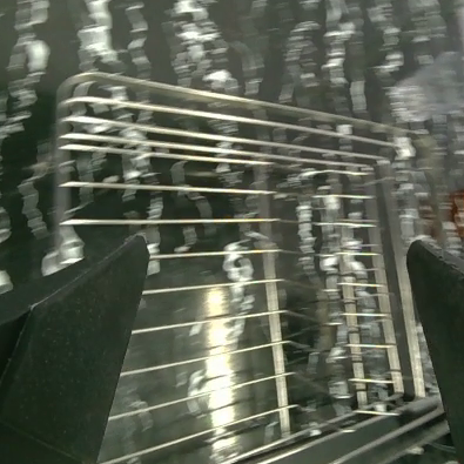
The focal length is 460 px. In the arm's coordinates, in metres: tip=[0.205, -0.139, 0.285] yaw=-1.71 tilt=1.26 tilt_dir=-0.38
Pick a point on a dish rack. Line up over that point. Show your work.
Dish rack: at (275, 342)
Spot straight below the gripper: (62, 303)
Offset right in the image ≈ 0.210 m
Offset up in the image ≈ -0.026 m
Image right, in the arm's axes = (cos(yaw), sin(yaw)) = (cos(-1.71), sin(-1.71)) = (-0.139, -0.990)
Image up, in the arm's axes = (-sin(yaw), cos(yaw)) = (0.990, -0.139)
Move = offset right · image right + offset up · image up = 0.210 · (-0.139, -0.990) + (-0.026) · (0.990, -0.139) = (-0.055, -0.204) m
New position = tip + move = (0.205, -0.139) + (-0.055, -0.204) = (0.150, -0.343) m
Distance to move = √((-0.055)² + (-0.204)²) = 0.211 m
Already lined up (within 0.02 m)? 0.211 ≥ 0.02, so no
